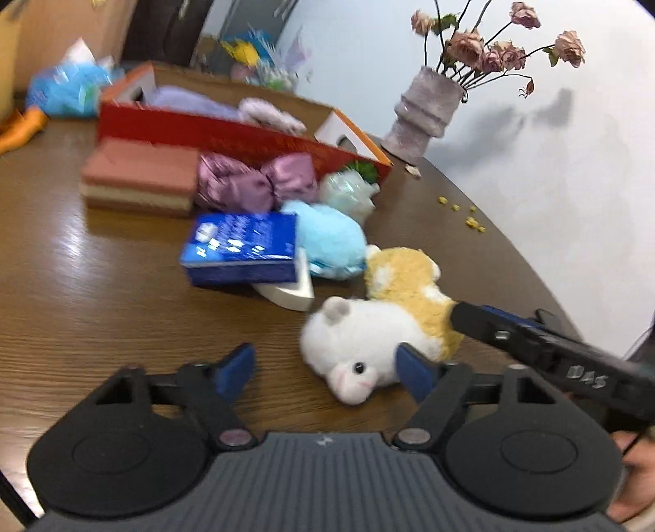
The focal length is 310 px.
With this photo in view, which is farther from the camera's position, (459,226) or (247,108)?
(459,226)

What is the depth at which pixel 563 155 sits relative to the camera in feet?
1.672

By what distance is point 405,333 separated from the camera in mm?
174

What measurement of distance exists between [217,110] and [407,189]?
34.9 centimetres

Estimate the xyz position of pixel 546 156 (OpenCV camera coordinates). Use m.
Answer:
(0.522, -0.278, 0.550)

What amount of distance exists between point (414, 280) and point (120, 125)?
28.6cm

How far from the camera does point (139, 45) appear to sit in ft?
8.973

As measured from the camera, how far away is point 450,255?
407 mm

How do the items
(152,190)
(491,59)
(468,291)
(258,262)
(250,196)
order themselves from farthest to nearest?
(491,59) > (468,291) > (250,196) > (152,190) > (258,262)

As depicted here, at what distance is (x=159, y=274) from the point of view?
0.608 ft

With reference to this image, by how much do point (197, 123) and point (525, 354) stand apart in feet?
0.988

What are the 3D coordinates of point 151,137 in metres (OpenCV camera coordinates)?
(-0.162, -0.125, 0.229)

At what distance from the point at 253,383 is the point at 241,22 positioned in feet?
10.075

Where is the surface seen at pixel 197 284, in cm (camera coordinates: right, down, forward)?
(-8.6, 0.8, 19.1)

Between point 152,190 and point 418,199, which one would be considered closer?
point 152,190

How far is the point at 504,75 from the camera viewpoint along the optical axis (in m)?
0.590

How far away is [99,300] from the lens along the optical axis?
0.149 m

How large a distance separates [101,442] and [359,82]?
4.929 ft

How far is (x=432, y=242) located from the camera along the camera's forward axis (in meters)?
0.409

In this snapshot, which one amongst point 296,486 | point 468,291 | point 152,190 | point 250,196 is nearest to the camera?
point 296,486

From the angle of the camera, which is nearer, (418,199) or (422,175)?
(418,199)

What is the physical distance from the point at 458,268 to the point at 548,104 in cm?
56.5

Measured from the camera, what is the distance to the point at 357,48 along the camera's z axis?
122.6 centimetres
